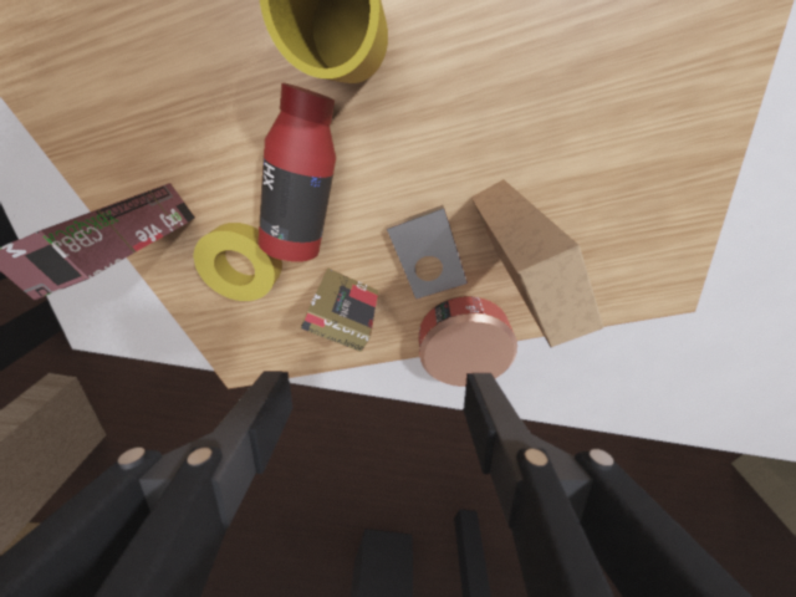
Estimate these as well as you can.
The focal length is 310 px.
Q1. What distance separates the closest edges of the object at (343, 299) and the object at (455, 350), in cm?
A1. 4.9

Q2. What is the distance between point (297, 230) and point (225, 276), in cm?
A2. 9.6

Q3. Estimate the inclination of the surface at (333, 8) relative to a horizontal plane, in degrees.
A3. 0

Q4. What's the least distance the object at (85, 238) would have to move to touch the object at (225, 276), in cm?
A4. 1.4

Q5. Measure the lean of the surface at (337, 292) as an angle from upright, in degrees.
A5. 0

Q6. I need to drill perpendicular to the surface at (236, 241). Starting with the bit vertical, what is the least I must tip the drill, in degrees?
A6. 1

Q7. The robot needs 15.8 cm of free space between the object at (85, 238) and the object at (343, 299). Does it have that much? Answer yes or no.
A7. no

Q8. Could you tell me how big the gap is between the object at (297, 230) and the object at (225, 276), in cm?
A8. 0.8

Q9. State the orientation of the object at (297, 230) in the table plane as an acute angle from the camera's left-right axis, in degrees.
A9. 73

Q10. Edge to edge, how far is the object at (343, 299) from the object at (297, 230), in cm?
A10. 2.2

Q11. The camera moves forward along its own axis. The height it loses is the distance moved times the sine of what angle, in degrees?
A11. 57

